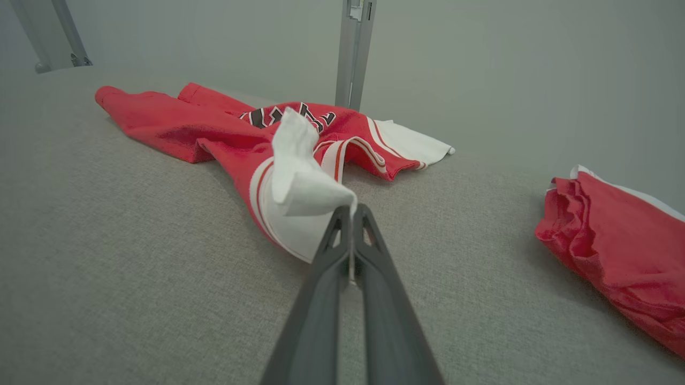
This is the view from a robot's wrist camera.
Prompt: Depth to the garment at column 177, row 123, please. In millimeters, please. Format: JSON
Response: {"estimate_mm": 276}

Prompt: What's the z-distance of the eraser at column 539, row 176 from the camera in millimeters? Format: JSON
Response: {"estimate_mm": null}

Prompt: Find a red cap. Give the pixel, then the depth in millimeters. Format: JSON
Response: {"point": null, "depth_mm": null}

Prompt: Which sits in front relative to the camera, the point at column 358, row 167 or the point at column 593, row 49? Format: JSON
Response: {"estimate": "point at column 358, row 167"}

